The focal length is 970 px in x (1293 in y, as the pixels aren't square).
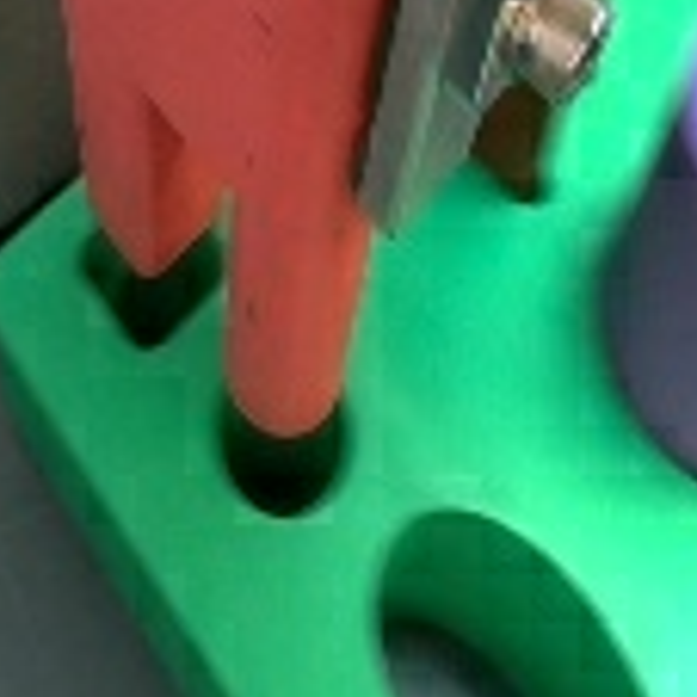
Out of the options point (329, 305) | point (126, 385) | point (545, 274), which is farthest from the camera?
point (545, 274)

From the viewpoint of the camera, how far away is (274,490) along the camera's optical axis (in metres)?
0.229

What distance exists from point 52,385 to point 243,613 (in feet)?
0.167

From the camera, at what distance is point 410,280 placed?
0.208 m

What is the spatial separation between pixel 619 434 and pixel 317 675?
6.9 centimetres

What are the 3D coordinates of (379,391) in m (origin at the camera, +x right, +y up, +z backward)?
(0.005, -0.006, -0.197)

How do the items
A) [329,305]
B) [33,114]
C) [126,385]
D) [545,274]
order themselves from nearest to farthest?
[329,305], [126,385], [545,274], [33,114]

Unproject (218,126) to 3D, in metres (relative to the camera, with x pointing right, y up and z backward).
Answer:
(-0.019, 0.025, -0.144)

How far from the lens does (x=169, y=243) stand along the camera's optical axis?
195 mm

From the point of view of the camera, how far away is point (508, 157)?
0.700 feet

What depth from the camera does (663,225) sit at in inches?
7.04

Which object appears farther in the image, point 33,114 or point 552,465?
point 33,114

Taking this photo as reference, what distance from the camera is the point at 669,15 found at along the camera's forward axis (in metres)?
0.244

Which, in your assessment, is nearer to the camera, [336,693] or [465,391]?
[336,693]

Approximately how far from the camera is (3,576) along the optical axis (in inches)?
8.80

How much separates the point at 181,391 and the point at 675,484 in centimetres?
9.4

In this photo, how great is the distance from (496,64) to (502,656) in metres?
0.130

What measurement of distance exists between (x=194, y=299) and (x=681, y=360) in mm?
103

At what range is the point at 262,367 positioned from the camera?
17.7 cm

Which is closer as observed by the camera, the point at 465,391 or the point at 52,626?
the point at 465,391

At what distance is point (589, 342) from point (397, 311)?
0.038 metres

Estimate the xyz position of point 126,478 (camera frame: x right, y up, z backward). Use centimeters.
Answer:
(-4.2, -1.9, -18.4)

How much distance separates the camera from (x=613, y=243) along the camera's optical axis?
0.683 ft
